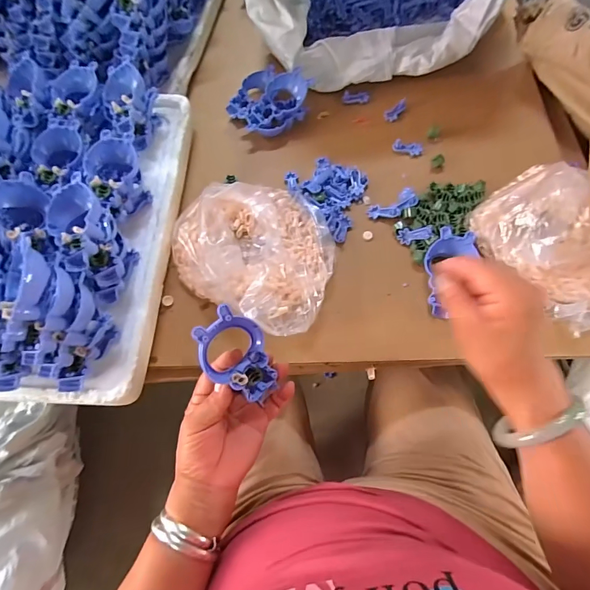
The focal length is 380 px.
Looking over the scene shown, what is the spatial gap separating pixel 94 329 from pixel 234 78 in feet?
1.538

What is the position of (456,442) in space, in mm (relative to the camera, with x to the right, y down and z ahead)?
(179, 164, 422)

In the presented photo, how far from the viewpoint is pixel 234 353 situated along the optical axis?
35.0cm

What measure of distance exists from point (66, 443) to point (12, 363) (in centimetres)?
38.5

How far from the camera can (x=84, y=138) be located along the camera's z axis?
19.88 inches

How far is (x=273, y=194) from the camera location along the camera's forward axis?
501 millimetres

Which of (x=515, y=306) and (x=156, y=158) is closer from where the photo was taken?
(x=515, y=306)

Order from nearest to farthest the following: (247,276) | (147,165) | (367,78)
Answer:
(247,276)
(147,165)
(367,78)

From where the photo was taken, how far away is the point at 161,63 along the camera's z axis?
568mm

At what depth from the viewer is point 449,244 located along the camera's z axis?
449 millimetres

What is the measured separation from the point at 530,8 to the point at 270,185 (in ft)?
1.477

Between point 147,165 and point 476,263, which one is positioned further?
point 147,165

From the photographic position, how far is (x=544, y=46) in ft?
1.733

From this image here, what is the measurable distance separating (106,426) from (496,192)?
2.727ft

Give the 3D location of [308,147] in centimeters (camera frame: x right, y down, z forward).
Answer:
(2.0, -21.6, 55.6)

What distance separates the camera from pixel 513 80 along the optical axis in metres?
0.588

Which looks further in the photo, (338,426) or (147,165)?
(338,426)

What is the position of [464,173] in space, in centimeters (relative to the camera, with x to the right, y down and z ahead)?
(22.9, -16.4, 51.4)

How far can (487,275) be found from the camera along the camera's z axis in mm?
289

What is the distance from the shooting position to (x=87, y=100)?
497mm

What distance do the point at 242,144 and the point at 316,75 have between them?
0.152 meters

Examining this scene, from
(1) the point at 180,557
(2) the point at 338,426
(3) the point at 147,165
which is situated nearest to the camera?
(1) the point at 180,557

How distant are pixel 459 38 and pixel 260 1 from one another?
0.914 ft
